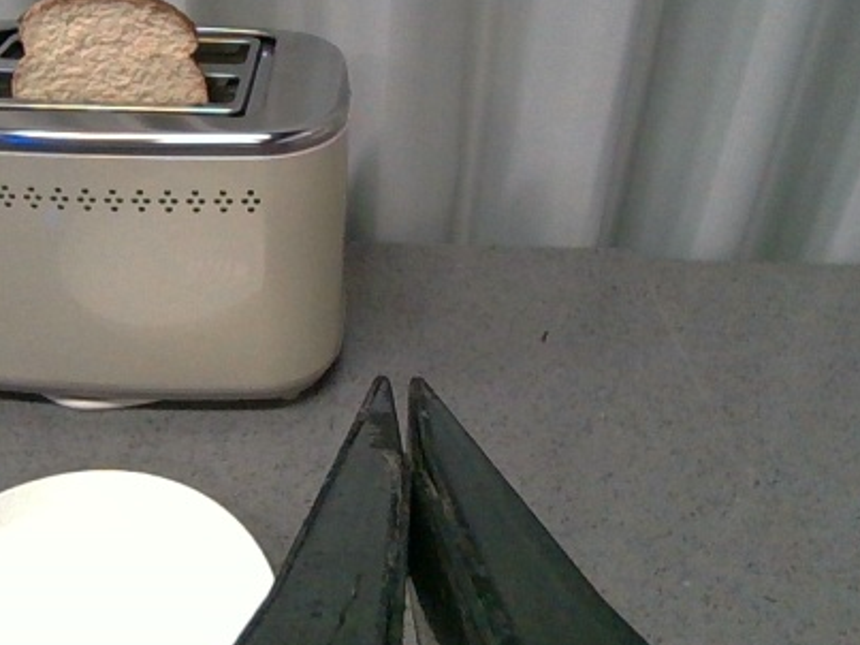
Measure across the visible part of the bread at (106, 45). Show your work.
Real span ~ 9.0 cm
Edges: (23, 43), (196, 48)
Span in pixels = sqrt((196 - 23)**2 + (48 - 43)**2) = 173 px
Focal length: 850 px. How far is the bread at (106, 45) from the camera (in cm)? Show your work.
Distance = focal length * real span / span in pixels = 850 * 9.0 / 173 = 44.2 cm
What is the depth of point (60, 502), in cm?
42.4
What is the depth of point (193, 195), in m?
0.414
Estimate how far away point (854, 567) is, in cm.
40.8
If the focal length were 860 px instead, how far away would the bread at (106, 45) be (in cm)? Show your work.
Distance = focal length * real span / span in pixels = 860 * 9.0 / 173 = 44.7 cm
